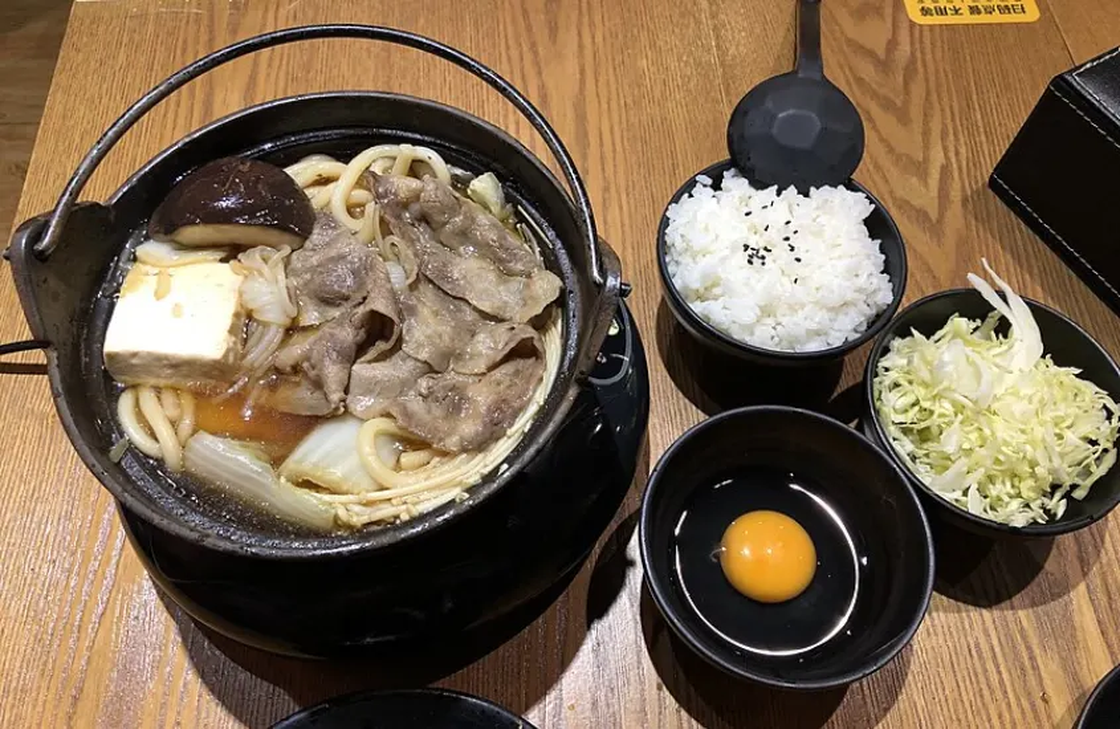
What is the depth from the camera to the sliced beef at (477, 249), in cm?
34.5
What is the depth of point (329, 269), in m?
0.34
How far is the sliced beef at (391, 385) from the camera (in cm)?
32.1
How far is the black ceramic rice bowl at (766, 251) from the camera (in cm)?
40.2
